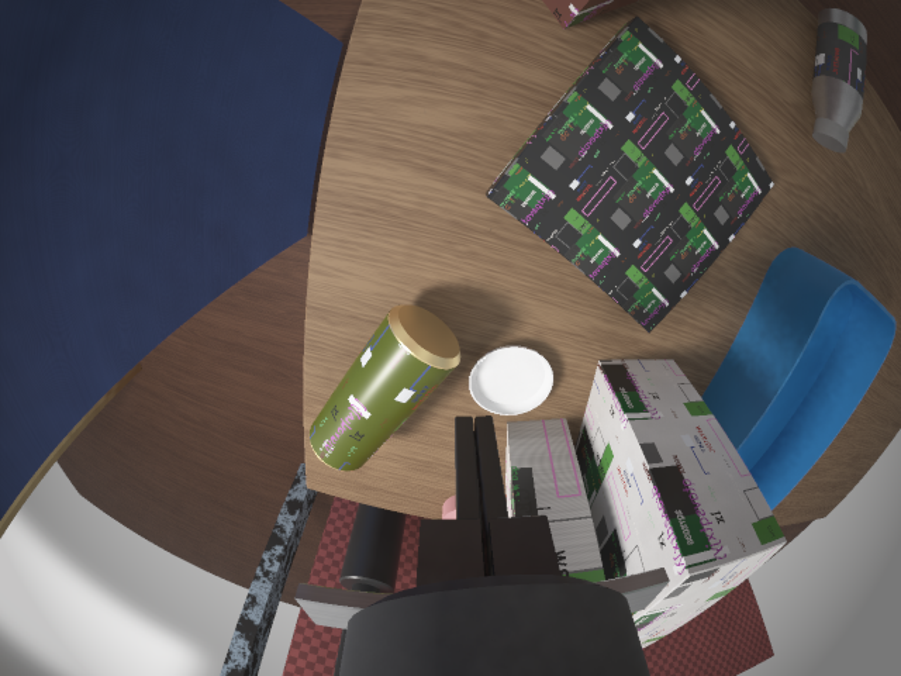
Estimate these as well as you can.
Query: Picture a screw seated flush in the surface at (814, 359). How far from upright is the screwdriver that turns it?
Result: 0°.
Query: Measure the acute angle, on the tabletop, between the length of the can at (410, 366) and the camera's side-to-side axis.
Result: 54°.
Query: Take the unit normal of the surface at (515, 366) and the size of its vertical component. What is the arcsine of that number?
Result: 90°.
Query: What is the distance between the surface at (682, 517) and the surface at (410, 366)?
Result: 16.4cm.
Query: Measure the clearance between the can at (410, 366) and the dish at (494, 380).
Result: 2.1cm.
